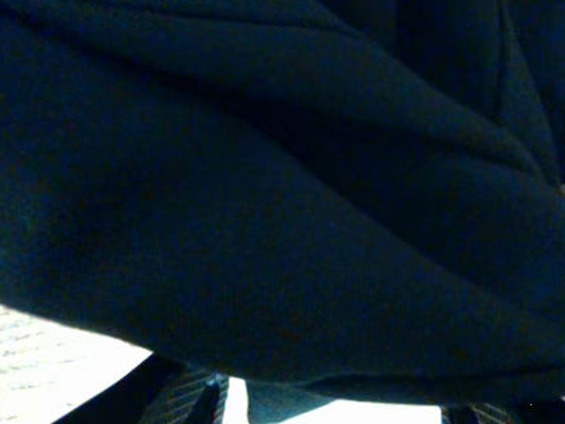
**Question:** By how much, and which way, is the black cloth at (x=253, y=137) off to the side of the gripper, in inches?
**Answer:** 0.5 inches to the left.

